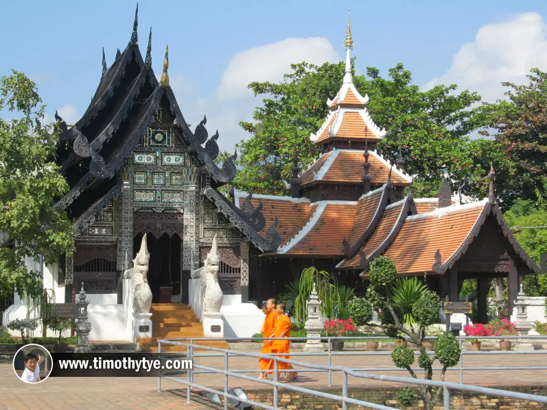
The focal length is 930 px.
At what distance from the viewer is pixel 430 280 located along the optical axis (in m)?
25.1

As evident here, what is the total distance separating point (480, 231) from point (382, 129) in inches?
509

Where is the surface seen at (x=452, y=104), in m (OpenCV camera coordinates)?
(7.80, -4.39, 40.51)

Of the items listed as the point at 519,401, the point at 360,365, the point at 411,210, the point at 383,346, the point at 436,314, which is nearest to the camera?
the point at 436,314

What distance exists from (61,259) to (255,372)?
31.1 feet

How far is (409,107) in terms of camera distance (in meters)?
39.8

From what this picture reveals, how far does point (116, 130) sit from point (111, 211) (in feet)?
8.04

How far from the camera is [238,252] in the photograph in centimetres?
2470

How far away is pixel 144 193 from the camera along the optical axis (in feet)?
78.2

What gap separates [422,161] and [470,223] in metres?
15.1

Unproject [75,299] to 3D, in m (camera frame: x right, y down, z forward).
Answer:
(-4.88, 2.32, 22.75)

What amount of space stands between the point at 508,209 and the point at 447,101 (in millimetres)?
5510

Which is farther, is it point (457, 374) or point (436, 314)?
point (457, 374)

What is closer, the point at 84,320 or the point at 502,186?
the point at 84,320

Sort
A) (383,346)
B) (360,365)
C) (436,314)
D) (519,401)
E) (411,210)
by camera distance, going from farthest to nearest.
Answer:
(411,210) → (383,346) → (360,365) → (519,401) → (436,314)

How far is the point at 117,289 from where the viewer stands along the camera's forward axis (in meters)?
23.2

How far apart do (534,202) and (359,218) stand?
42.5 ft

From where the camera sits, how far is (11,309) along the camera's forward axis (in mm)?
23110

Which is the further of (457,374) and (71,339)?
(71,339)

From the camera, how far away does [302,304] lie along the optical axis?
2529cm

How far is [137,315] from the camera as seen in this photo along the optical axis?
70.2 ft

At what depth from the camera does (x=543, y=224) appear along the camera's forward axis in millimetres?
34691

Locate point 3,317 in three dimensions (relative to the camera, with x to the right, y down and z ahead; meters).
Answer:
(-6.96, 2.91, 23.81)
